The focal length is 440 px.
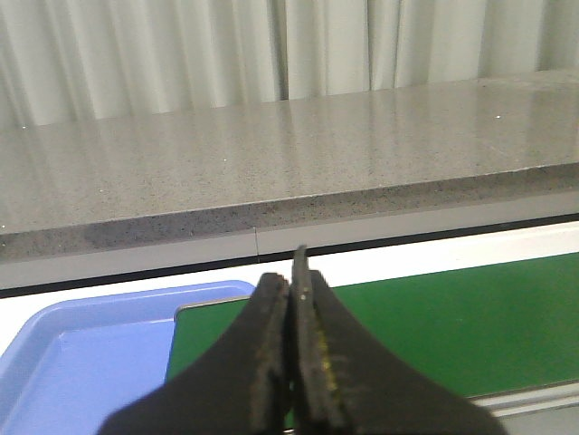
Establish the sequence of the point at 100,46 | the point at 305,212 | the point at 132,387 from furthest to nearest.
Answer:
the point at 100,46 > the point at 305,212 > the point at 132,387

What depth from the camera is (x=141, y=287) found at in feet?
1.95

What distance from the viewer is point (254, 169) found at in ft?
2.34

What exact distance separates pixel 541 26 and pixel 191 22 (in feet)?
3.00

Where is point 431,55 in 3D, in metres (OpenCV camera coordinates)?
(0.393, -0.394, 1.245)

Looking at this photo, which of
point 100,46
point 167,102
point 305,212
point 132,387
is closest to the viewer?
point 132,387

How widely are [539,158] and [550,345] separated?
0.37 meters

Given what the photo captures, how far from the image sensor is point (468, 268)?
0.46 metres

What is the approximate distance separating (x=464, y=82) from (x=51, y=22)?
1.05 metres

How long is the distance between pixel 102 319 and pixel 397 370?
522mm

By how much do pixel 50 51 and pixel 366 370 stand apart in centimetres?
123.0

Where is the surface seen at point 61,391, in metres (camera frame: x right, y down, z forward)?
(-0.227, 0.191, 0.443)

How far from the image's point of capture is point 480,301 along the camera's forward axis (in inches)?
16.10

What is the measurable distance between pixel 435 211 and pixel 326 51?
685 millimetres

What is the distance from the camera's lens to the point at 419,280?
0.45 m

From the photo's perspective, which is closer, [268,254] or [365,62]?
[268,254]

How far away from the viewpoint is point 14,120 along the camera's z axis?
3.775 feet

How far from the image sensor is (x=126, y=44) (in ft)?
3.60

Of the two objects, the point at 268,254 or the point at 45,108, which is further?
the point at 45,108

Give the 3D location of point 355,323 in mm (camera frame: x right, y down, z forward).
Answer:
(13, 25, 88)

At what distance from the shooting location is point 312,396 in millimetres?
74

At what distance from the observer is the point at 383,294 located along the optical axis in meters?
0.43
